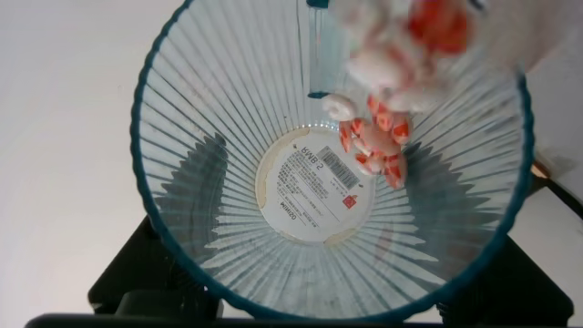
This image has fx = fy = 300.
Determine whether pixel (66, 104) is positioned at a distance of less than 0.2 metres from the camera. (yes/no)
No

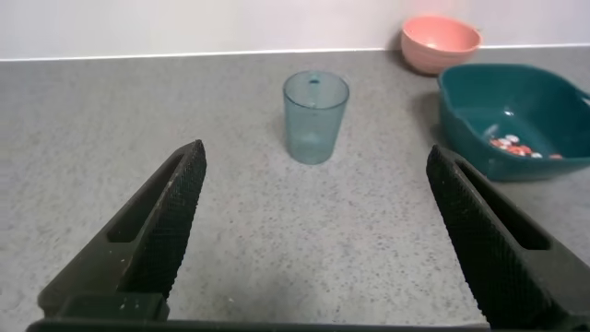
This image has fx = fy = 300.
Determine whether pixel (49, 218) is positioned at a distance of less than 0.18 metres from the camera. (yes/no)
No

